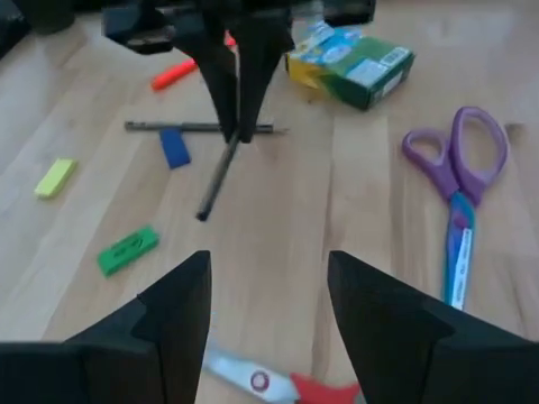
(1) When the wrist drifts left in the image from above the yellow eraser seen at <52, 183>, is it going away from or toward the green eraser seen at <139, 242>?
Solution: away from
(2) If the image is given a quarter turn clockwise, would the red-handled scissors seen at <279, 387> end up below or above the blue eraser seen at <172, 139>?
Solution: below
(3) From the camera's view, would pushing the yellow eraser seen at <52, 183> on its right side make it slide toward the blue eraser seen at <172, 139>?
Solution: no
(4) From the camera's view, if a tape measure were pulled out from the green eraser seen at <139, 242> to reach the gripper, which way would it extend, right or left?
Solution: right
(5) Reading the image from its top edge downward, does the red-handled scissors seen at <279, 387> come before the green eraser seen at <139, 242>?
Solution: no
